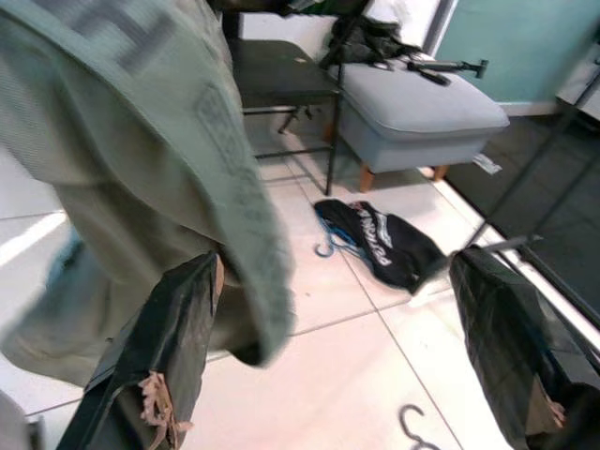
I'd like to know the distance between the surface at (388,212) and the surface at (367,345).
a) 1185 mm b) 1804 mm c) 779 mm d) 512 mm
d
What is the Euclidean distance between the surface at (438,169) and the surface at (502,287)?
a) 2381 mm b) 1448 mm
b
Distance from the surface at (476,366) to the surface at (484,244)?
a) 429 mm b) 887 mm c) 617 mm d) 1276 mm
d
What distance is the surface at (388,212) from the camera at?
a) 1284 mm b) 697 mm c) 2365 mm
a
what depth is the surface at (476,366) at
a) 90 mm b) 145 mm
a
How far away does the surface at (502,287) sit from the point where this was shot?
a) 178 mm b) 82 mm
b
